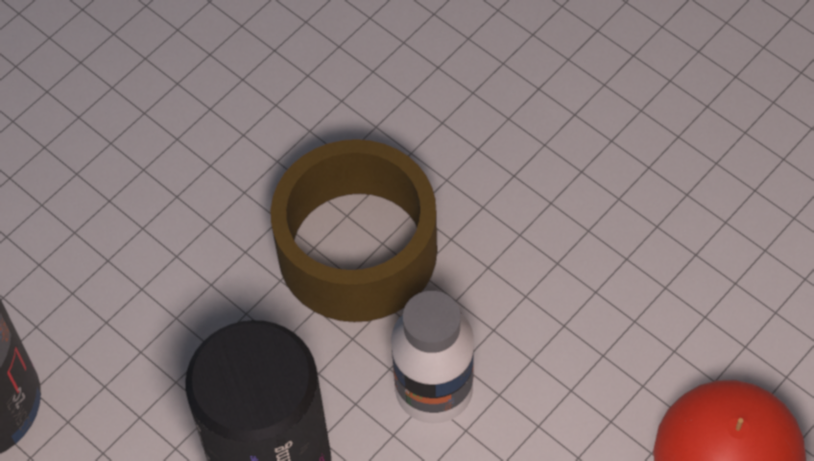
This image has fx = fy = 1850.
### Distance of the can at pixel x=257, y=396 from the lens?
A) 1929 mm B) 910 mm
B) 910 mm

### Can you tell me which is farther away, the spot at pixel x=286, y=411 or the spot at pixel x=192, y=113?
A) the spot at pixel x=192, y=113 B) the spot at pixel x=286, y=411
A) the spot at pixel x=192, y=113

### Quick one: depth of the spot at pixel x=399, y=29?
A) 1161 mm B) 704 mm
A) 1161 mm

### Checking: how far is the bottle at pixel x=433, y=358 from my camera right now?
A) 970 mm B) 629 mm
A) 970 mm

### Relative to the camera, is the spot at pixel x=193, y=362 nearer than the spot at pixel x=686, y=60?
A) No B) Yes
B) Yes

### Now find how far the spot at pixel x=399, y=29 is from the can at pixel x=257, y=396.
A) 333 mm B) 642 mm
A) 333 mm

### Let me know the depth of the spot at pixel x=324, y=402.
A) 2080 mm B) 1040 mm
B) 1040 mm

